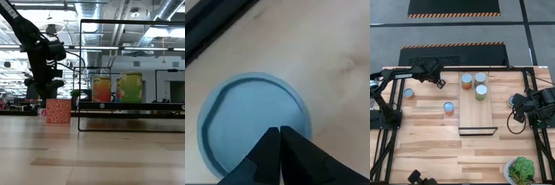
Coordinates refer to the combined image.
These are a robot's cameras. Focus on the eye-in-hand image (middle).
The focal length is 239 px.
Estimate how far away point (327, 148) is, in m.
0.155
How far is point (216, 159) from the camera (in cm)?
13.8
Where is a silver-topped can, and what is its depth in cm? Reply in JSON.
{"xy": [253, 120], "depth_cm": 13.8}
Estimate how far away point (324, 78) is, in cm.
16.0
